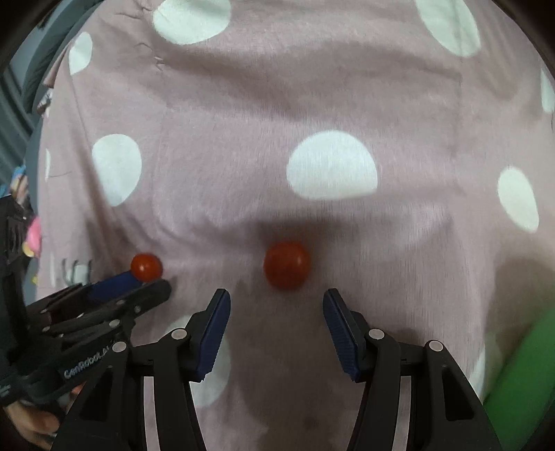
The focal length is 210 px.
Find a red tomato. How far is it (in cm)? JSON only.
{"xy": [286, 260], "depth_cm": 12.1}
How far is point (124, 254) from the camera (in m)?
0.169
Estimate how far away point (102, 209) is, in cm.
15.7
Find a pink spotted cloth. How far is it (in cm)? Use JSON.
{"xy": [386, 135], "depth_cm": 13.7}
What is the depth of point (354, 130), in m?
0.142
